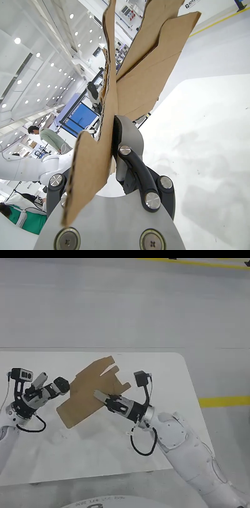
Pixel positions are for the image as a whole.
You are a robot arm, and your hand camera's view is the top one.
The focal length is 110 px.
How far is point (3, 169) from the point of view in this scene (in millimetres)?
344

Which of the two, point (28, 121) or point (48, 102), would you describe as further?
point (48, 102)

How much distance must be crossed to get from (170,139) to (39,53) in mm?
5249

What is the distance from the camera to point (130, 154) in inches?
3.31

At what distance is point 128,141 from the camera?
3.83 inches

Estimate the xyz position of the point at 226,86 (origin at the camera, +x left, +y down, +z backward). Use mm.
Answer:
(-359, -135, -406)

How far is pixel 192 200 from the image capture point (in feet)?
0.93

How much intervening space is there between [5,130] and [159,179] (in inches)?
236.92

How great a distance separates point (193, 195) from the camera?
0.29 meters

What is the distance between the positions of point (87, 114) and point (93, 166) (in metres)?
3.22

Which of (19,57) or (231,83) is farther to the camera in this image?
(19,57)

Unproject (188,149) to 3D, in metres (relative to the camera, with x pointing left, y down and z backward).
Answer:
(-0.202, 0.082, -0.377)

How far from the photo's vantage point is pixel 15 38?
2636 mm

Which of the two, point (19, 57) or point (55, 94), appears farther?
point (55, 94)

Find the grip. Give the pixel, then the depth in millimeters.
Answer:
(132, 134), 100 millimeters

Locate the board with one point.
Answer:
[141, 78]

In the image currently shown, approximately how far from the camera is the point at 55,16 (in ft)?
11.23

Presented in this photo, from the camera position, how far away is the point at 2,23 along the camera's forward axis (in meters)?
2.10

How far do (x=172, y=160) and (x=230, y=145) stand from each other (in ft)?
0.55
